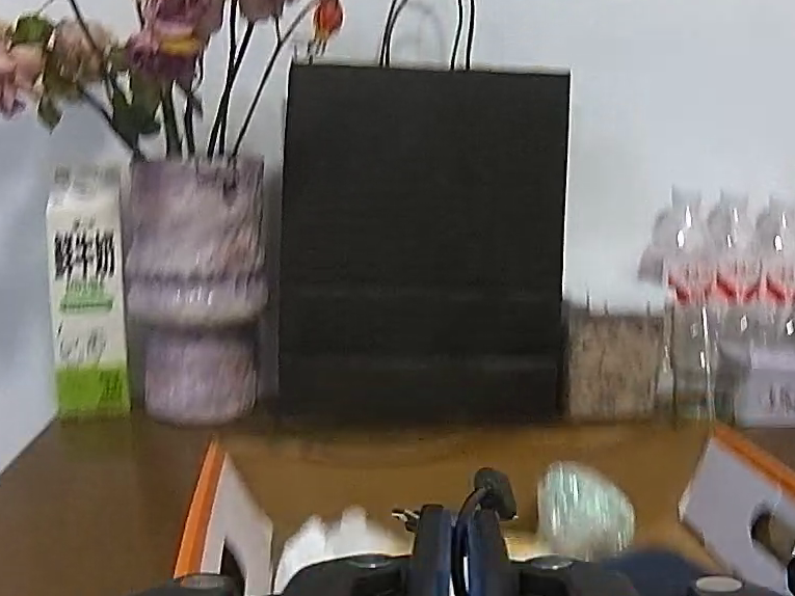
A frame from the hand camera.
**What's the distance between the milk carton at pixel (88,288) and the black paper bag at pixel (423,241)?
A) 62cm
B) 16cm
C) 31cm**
C

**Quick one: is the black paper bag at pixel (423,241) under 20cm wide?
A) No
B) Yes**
A

